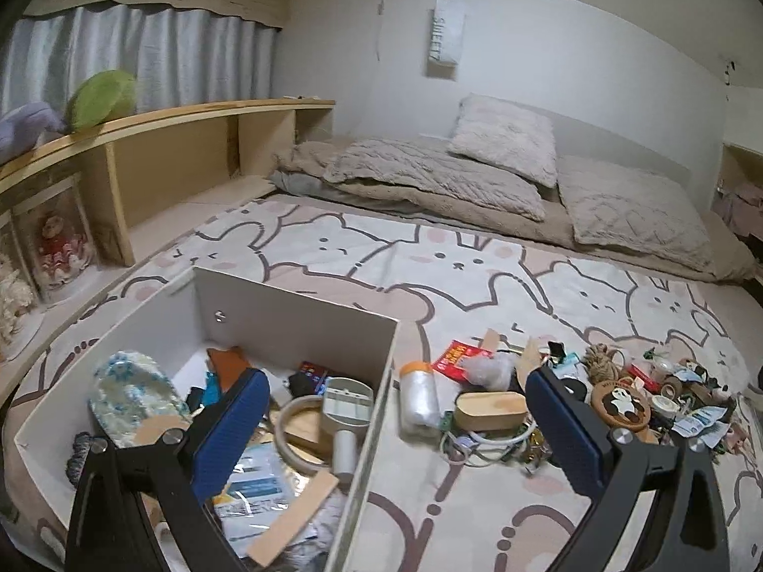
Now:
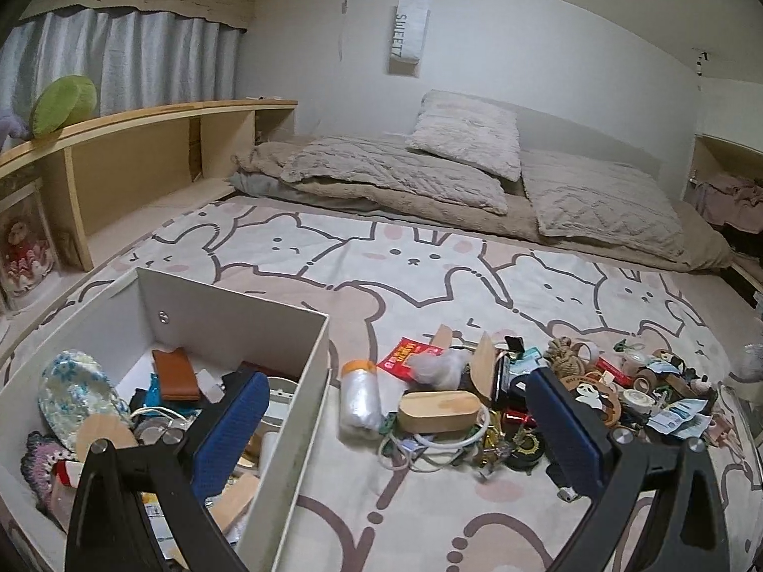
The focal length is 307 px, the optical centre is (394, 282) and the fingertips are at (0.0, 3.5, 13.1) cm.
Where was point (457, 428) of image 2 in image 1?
[507, 427]
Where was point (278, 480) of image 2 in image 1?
[353, 477]
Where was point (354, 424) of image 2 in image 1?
[416, 422]
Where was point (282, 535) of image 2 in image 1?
[355, 529]
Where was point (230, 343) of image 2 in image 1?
[290, 344]
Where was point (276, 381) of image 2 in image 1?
[341, 382]
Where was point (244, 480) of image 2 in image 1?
[320, 478]
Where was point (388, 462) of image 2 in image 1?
[446, 458]
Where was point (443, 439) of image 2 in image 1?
[494, 437]
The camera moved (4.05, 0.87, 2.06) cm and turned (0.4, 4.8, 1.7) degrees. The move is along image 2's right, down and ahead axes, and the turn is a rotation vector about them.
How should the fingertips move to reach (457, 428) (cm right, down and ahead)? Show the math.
Same point in image 1: (507, 427)
Lens distortion: too large to triangulate
Depth ≈ 28.6 cm
Right of the camera ≈ 6.5 cm
Down from the camera ≈ 15.1 cm
From the fingertips = (right, down, depth) - fingertips = (6.5, 15.1, 28.6) - (0.0, 3.5, 13.1) = (6.5, 11.6, 15.5) cm
Would the fingertips close on that exact spot? no
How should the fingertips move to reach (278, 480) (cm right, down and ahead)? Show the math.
Same point in image 1: (353, 477)
Lens distortion: too large to triangulate
Depth ≈ 15.8 cm
Right of the camera ≈ -7.5 cm
Down from the camera ≈ 12.8 cm
From the fingertips = (right, down, depth) - fingertips = (-7.5, 12.8, 15.8) - (0.0, 3.5, 13.1) = (-7.5, 9.3, 2.7) cm
Would the fingertips close on that exact spot? no
